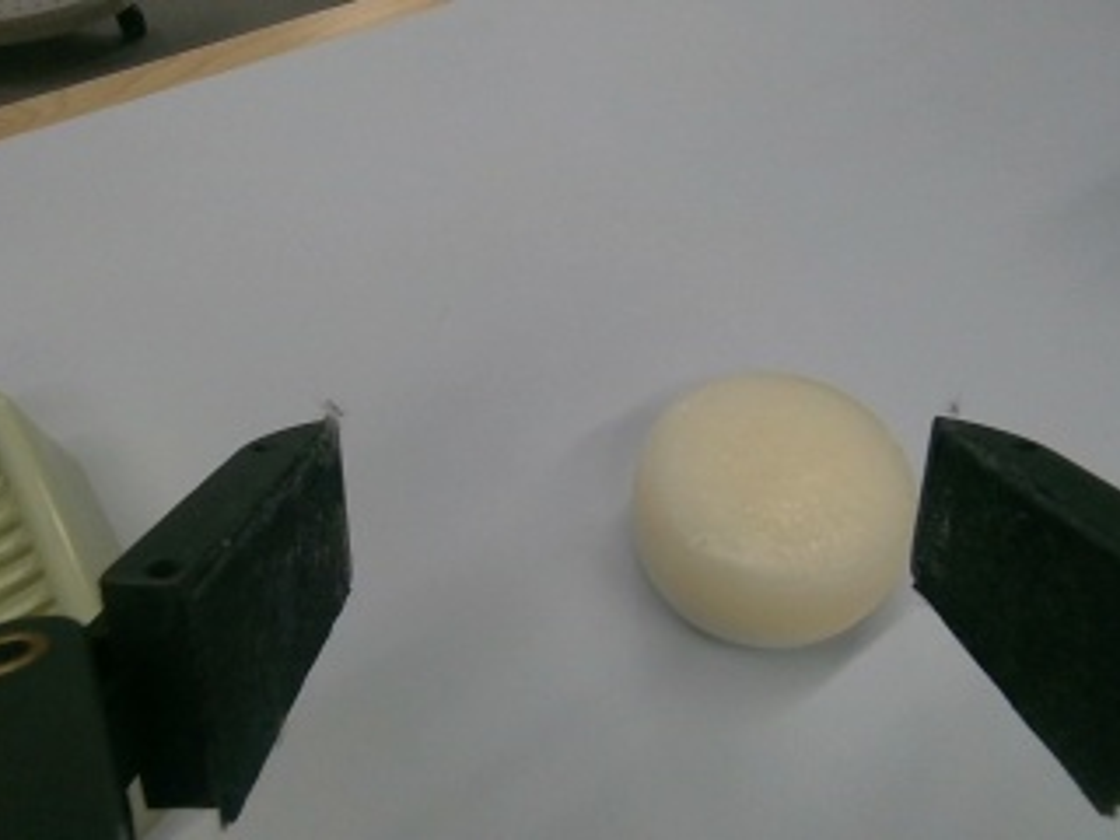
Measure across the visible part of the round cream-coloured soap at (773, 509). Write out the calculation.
Physical span ~ 6.5 cm
Edges: (761, 645), (786, 376)
Span in pixels = sqrt((786 - 761)**2 + (645 - 376)**2) = 270 px
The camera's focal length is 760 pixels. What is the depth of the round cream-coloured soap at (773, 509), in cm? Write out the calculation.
Distance from the camera = focal length * physical span / span in pixels = 760 * 6.5 / 270 = 18.3 cm
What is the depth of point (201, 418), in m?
0.228
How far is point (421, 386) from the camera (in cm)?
23.4
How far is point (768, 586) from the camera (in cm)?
16.4
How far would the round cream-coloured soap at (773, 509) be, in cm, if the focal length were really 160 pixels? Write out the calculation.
Distance from the camera = focal length * physical span / span in pixels = 160 * 6.5 / 270 = 3.9 cm
